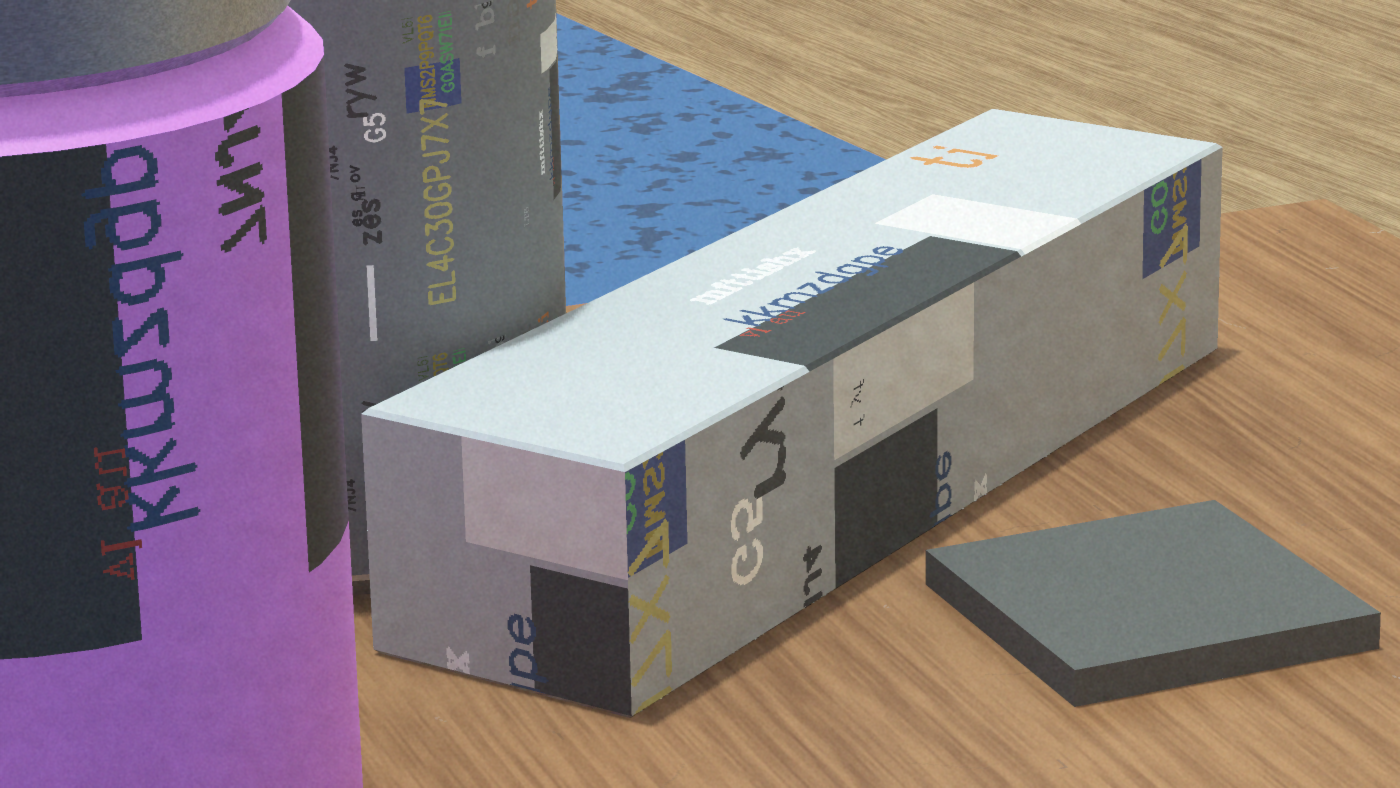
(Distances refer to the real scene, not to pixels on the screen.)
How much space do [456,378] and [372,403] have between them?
0.055ft

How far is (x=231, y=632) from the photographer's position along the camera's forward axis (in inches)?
18.21

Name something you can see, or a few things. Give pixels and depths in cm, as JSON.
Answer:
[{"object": "tile", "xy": [1150, 602], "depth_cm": 60.7}]

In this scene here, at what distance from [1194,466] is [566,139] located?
0.235 meters

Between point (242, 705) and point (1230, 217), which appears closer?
point (242, 705)

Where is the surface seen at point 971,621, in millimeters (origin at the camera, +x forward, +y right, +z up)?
(616, 41, -35)

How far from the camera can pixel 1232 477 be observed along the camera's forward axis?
672 mm

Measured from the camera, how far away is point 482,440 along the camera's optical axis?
0.585 meters

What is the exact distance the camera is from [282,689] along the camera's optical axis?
18.56 inches

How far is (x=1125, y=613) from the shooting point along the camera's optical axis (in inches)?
23.77

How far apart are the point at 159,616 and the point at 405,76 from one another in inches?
6.48

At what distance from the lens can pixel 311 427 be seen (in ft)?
1.539

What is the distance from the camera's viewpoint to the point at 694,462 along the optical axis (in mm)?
587

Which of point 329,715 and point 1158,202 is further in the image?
point 1158,202

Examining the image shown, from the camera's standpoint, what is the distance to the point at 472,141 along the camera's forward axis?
0.612 meters

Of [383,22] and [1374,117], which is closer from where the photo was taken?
[383,22]

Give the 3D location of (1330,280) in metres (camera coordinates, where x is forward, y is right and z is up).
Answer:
(0.769, 0.120, 0.022)
